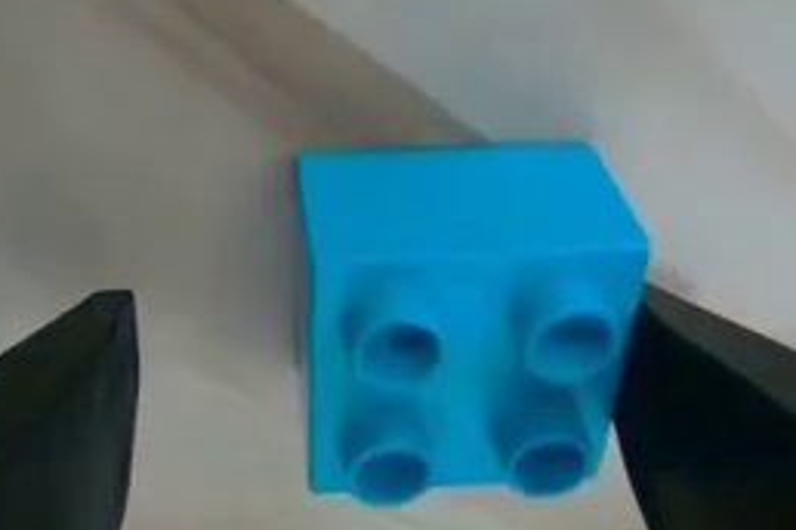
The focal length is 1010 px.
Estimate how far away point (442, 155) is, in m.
0.116
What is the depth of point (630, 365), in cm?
10.0
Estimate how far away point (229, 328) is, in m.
0.133
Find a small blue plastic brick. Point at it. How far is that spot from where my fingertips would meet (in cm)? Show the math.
Where the fingertips would meet: pixel (394, 341), depth ≈ 10.9 cm
Small blue plastic brick: pixel (464, 315), depth ≈ 10.1 cm
Forward = object depth − fingertip depth = 10.1 − 10.9 = -0.8 cm
Right of the fingertips ≈ 0.6 cm
Down from the fingertips ≈ -0.4 cm
Distance = √(forward² + right² + down²) = √((-0.8)² + 0.6² + (-0.4)²) = 1.1 cm
